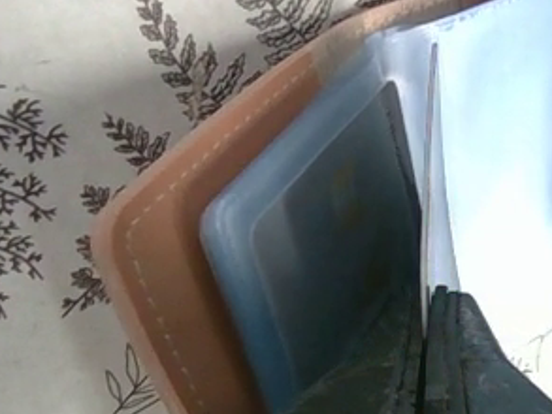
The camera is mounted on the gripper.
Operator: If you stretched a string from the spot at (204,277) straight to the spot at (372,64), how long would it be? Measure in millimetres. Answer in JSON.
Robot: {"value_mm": 51}
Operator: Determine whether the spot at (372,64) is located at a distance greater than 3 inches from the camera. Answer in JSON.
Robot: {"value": true}
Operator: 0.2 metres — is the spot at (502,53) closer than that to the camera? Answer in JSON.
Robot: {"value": true}
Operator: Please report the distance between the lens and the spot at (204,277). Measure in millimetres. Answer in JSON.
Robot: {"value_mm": 120}
